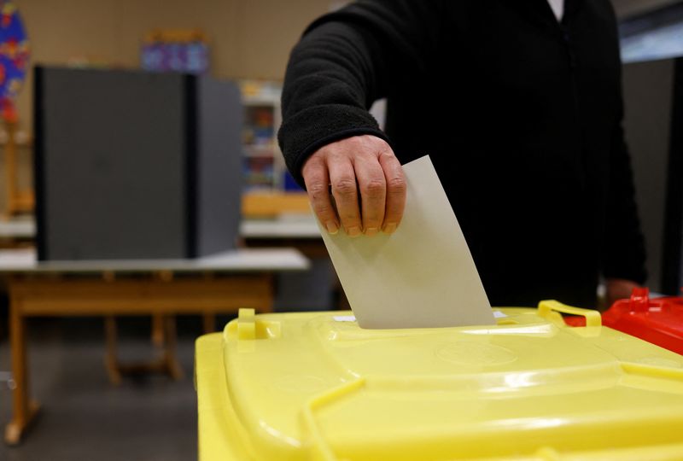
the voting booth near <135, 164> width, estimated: 0.70 m
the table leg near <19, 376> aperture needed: 0.06 m
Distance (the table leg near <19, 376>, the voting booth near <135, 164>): 0.91 m
